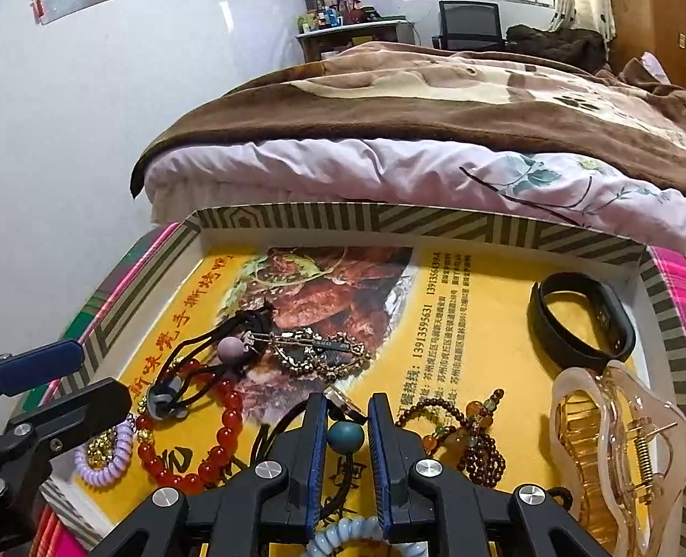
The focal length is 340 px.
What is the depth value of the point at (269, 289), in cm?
About 21.2cm from the camera.
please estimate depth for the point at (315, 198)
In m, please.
Roughly 0.546m from the viewpoint.
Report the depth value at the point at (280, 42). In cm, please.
183.5cm, roughly.
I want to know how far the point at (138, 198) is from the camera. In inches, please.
Close to 48.4in.
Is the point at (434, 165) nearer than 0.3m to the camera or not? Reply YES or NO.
NO
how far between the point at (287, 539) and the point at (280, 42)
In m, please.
Estimated: 2.470m.
